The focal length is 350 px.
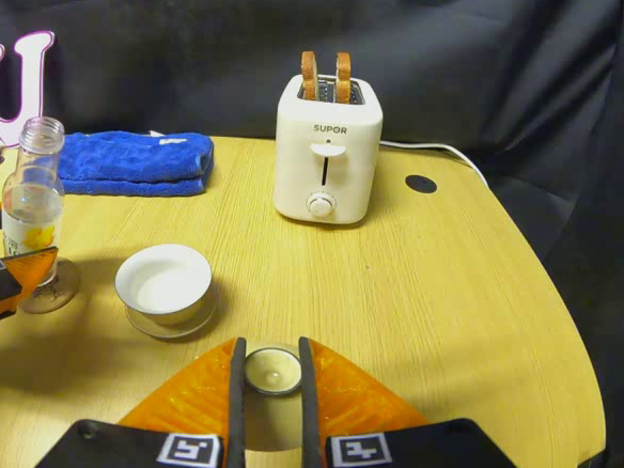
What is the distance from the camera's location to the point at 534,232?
0.668m

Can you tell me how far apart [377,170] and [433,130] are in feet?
0.472

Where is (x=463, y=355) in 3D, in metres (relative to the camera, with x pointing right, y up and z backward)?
(0.148, -0.135, -0.292)

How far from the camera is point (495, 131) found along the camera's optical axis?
21.97 inches

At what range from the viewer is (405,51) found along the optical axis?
48.5cm

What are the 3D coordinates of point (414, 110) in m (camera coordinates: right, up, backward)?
(0.188, 0.243, -0.558)

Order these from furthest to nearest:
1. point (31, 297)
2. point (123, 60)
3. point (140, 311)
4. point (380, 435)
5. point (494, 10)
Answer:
point (123, 60), point (494, 10), point (31, 297), point (140, 311), point (380, 435)

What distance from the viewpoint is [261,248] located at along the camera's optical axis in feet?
1.324

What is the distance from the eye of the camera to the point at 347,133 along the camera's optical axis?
35.2 cm

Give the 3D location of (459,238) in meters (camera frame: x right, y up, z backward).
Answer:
(0.203, -0.011, -0.439)

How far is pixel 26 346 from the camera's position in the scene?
0.237 meters

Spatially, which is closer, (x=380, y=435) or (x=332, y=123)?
(x=380, y=435)

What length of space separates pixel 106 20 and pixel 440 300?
2.433 feet

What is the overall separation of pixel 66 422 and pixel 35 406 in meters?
0.038

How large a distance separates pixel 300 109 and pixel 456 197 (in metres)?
0.318

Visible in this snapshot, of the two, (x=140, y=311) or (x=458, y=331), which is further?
(x=458, y=331)

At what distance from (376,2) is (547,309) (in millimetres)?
563

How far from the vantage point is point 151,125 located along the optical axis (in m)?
0.615

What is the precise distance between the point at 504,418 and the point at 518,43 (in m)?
0.615

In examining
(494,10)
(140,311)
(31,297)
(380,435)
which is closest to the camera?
(380,435)

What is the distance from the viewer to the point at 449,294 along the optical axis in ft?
1.174

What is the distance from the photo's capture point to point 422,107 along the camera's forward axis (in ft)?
1.806

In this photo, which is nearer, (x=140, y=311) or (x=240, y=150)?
(x=140, y=311)
